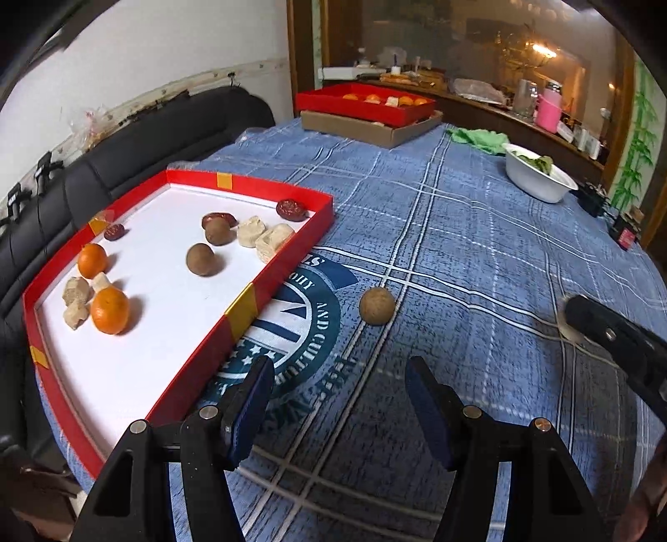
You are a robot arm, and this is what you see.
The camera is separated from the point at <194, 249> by 6.5 inches.
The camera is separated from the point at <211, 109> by 33.5 inches.
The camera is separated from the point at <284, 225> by 7.1 inches.
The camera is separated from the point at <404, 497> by 3.7 inches.
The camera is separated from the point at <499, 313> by 6.5 inches.
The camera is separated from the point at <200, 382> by 4.8 inches.
